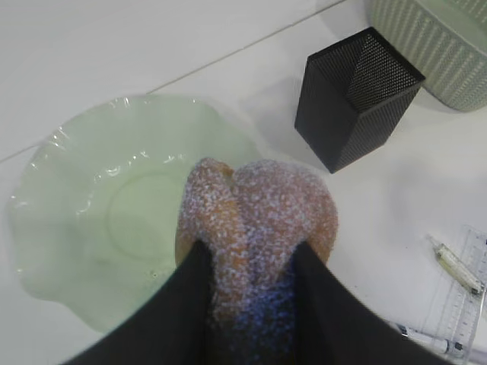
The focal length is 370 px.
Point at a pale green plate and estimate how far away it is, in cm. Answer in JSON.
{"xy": [69, 229], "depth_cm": 34.5}
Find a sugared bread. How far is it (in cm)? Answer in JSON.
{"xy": [255, 214], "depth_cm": 11.0}
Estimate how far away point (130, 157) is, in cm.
38.4
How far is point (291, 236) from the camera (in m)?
0.11
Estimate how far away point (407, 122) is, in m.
0.42
